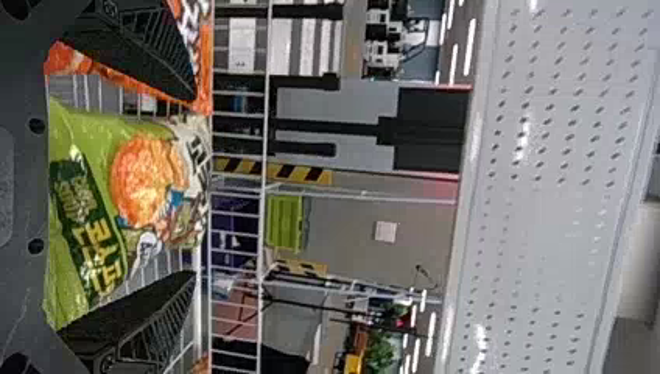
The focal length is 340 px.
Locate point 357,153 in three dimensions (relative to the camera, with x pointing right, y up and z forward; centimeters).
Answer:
(16.8, 20.0, 210.6)

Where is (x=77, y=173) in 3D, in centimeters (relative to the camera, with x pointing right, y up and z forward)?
(-16.5, 0.8, 21.8)

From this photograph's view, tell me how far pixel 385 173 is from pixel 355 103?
47.1cm

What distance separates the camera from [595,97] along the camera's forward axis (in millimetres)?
358

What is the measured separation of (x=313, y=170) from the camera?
2.177 meters

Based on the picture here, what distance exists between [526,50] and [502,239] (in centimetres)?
21.2

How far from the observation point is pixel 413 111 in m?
1.338

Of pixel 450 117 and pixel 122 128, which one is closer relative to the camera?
pixel 122 128

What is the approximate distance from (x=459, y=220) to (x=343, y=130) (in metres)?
0.966

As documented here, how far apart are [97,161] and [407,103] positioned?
124.9 centimetres

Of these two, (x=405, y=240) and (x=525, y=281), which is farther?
(x=405, y=240)

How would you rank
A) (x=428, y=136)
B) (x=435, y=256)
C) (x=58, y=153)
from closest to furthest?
1. (x=58, y=153)
2. (x=428, y=136)
3. (x=435, y=256)

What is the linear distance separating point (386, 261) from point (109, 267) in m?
2.038

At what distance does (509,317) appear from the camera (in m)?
0.408

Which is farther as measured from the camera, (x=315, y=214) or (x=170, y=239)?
(x=315, y=214)

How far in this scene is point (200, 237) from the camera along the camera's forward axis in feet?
1.269

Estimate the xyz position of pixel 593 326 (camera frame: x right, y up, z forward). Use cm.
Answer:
(31.4, -16.8, 39.8)

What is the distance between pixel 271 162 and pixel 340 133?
0.991 meters

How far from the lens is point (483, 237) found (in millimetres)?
398

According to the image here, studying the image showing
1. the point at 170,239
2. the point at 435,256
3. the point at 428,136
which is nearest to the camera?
the point at 170,239

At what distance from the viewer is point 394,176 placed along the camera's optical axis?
2.119 meters

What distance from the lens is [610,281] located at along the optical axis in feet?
1.266

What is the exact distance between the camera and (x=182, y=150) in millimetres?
328
